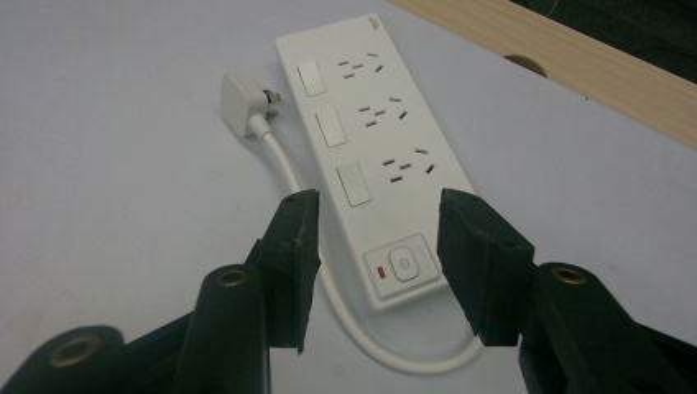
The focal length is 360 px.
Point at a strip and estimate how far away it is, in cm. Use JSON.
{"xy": [373, 173], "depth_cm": 22.7}
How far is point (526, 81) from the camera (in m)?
0.286
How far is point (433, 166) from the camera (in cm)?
22.9
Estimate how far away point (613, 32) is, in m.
1.259
